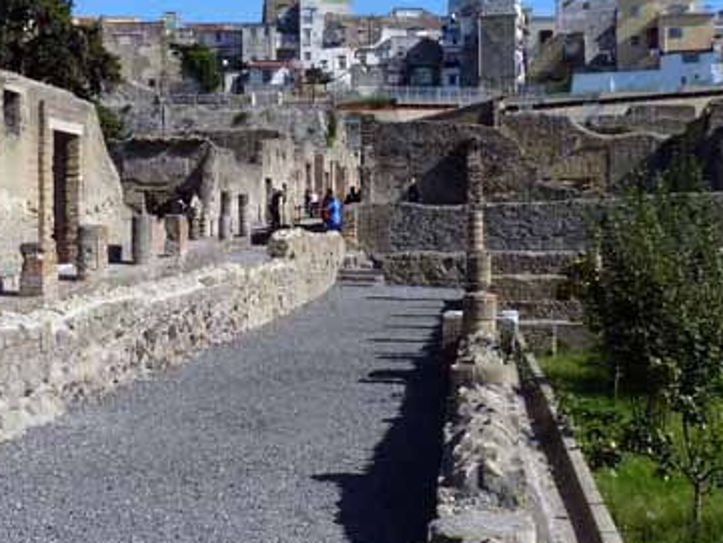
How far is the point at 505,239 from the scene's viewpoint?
1177 inches

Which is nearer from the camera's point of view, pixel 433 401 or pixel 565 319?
pixel 433 401

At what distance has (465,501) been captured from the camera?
5.14 metres

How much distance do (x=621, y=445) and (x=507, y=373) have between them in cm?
187

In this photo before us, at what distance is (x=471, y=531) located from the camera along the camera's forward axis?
438 centimetres

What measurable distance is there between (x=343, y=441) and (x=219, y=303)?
19.3 feet

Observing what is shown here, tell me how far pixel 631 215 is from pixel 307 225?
2162 cm

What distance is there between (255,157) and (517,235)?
11.7m

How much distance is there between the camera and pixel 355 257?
91.5 ft

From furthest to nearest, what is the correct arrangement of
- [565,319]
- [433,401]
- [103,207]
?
[103,207] > [565,319] > [433,401]

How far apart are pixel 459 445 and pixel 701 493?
330 centimetres

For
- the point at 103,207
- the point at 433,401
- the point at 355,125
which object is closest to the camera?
the point at 433,401

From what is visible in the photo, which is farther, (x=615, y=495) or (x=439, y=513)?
(x=615, y=495)

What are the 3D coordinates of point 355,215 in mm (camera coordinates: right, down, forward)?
(-152, -1410, 29950)

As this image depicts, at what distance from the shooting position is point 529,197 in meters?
34.7

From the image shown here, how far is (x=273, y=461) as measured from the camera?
25.3 feet

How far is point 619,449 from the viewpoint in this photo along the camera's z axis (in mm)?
8738

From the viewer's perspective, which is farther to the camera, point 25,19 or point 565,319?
point 25,19

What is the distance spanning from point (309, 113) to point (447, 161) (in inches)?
692

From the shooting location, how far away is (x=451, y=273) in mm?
27041

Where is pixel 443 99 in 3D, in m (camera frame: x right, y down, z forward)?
(4.46, -9.36, 64.68)

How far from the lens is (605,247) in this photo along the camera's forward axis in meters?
13.3

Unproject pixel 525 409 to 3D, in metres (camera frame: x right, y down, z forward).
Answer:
(1.41, 1.19, 10.27)
